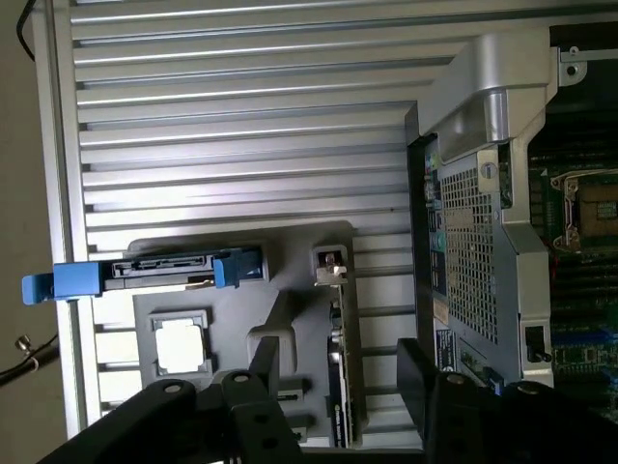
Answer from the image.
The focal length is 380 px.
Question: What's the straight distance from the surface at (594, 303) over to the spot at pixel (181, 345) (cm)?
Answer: Approx. 39.0 cm

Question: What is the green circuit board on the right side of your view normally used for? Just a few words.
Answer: Connecting a computer's electronic components

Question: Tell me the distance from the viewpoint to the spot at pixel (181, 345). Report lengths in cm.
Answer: Approx. 35.9 cm

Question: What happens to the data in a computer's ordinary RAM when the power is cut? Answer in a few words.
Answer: It is lost

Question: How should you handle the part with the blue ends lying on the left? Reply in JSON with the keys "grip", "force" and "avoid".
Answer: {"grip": "hold it by its blue ends or outer edges", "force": "gentle", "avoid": "squeezing or scraping the connectors and electronics"}

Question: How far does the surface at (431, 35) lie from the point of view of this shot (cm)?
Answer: Approx. 36.5 cm

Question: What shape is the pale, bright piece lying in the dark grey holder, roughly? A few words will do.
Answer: Roughly square

